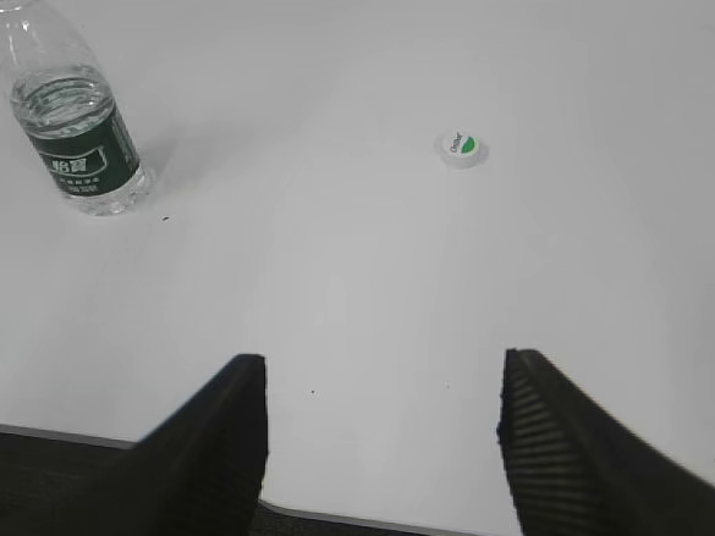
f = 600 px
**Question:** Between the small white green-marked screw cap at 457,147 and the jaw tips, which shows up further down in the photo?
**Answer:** In the photo, the jaw tips appear further down.

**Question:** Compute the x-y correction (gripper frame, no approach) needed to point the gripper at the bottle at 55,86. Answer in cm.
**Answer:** To center the bottle at 55,86 on the tool axis, the gripper moves 19.0 cm to the left and 2.5 cm up.

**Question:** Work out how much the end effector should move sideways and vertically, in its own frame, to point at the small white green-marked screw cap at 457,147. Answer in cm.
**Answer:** In the end effector's frame, pointing the fingers straight at the small white green-marked screw cap at 457,147 calls for a shift of 6.3 cm to the right and 3.6 cm down.

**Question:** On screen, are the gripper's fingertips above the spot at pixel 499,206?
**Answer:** No.

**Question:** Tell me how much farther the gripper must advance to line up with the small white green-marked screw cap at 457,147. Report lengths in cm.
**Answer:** 37.7 cm more.

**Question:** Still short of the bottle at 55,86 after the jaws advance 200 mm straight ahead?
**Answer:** yes

